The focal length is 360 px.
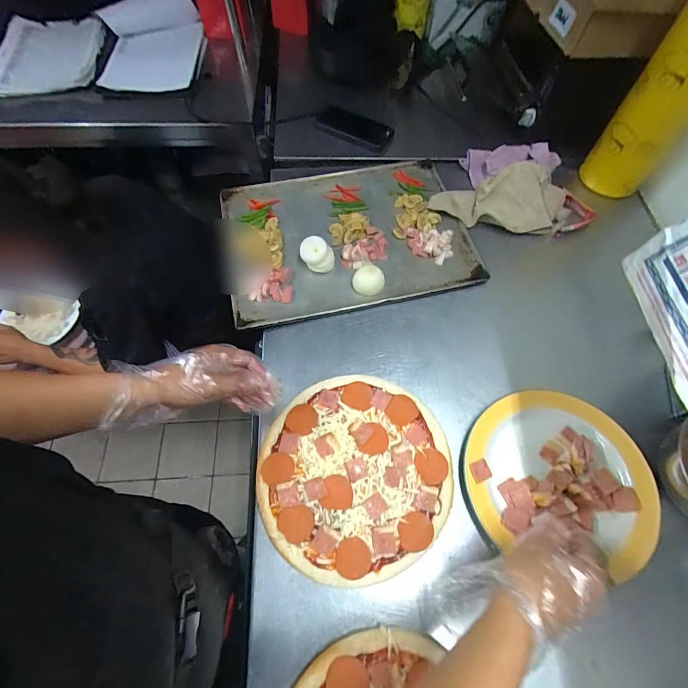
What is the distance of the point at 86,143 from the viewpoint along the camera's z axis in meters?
0.953

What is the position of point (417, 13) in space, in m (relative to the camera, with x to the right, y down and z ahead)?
(0.241, -1.084, 1.180)

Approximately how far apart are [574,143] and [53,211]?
117.6 centimetres

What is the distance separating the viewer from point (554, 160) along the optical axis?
0.819 m

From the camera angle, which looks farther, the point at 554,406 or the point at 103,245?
the point at 103,245

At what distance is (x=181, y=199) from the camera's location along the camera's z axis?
116.3 centimetres

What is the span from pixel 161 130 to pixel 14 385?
80.2cm

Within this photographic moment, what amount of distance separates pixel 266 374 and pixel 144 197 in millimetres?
745

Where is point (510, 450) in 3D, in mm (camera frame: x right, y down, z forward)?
(235, 150, 509)

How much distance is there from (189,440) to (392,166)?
1188mm

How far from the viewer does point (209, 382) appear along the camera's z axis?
39.9 cm

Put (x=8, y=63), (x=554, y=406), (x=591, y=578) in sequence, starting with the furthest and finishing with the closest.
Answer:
1. (x=8, y=63)
2. (x=554, y=406)
3. (x=591, y=578)

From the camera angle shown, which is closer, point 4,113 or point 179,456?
point 4,113

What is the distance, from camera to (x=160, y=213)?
0.873m

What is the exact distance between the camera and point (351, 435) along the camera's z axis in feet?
1.635

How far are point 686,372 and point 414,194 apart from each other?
23.39 inches

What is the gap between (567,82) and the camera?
0.782 meters

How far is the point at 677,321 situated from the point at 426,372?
316 millimetres

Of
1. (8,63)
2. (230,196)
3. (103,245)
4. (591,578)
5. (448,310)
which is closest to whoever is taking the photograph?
(591,578)

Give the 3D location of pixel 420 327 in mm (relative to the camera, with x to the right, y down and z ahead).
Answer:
(130, -27, 611)

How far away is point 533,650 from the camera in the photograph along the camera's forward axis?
312 millimetres

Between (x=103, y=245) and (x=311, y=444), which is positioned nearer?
(x=311, y=444)

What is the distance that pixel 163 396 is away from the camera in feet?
1.267
